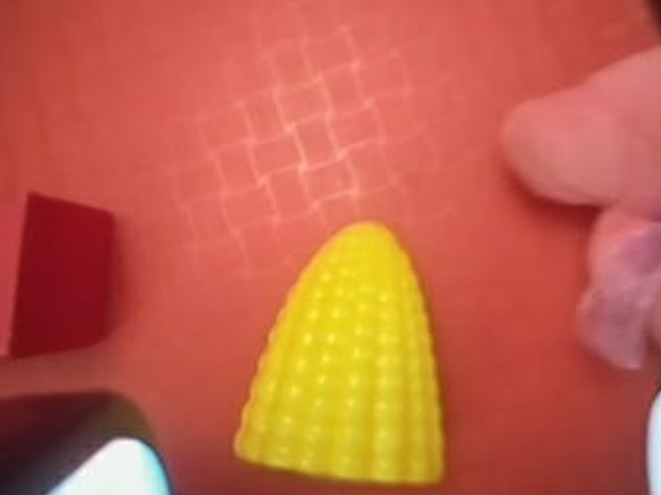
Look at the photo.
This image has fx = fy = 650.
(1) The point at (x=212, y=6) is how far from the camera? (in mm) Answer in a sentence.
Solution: In camera coordinates, the point at (x=212, y=6) has a depth of 138mm.
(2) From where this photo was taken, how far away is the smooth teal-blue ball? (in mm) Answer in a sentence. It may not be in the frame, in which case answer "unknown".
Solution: unknown
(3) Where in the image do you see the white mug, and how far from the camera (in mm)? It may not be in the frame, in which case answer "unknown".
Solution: unknown
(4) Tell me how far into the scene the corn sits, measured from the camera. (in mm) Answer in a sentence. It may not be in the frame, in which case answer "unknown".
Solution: The corn is at a depth of 106mm.
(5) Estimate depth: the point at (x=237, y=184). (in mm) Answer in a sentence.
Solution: The camera is separated from the point at (x=237, y=184) by 134mm.
